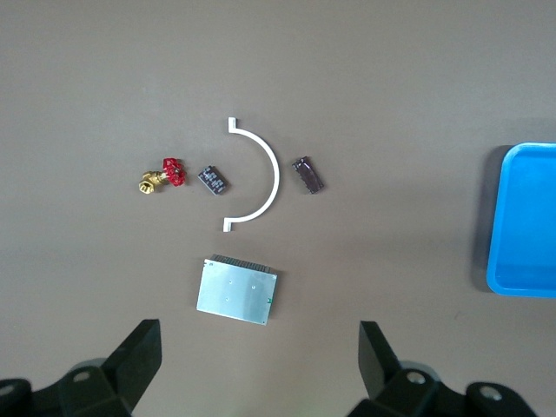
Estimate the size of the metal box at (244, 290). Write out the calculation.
Physical span ≈ 12.8 cm
Edges: (202, 281), (272, 297)
Apparent span = √((272 − 202)² + (297 − 281)²) = 72 px
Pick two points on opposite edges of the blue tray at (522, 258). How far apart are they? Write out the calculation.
Physical span ≈ 26.4 cm
Edges: (521, 143), (521, 295)
Apparent span = 295 − 143 = 152 px
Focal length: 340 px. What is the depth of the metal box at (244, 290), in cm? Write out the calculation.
Depth = focal length × physical span / apparent span = 340 × 12.8 / 72 = 60.4 cm
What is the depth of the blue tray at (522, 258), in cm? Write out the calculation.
Depth = focal length × physical span / apparent span = 340 × 26.4 / 152 = 59.1 cm
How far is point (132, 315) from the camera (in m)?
0.65
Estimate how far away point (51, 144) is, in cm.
60.6
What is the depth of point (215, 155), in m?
0.60
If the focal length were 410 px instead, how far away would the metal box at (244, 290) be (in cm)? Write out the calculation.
Depth = focal length × physical span / apparent span = 410 × 12.8 / 72 = 72.9 cm
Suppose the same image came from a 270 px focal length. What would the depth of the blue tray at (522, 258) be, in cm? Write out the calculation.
Depth = focal length × physical span / apparent span = 270 × 26.4 / 152 = 46.9 cm
